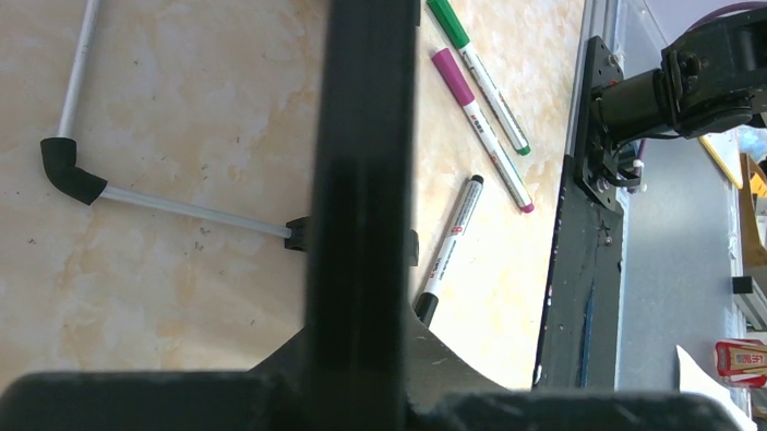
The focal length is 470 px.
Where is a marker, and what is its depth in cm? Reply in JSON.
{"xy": [445, 62], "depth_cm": 32.3}
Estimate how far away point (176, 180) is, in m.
0.196
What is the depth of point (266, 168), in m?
0.226
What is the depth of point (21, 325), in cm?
15.4
